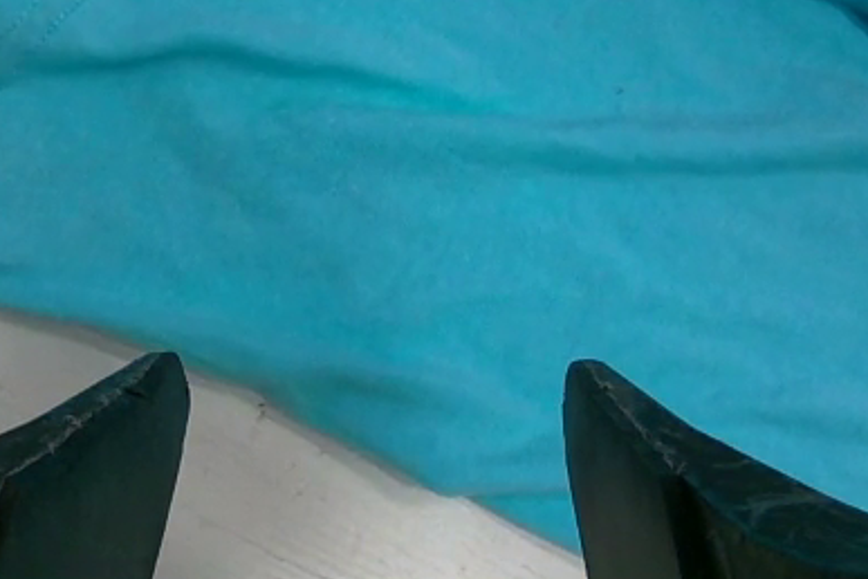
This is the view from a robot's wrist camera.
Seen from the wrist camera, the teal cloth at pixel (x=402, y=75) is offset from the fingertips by 0.2 inches right.
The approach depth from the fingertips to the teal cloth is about 4.0 inches.
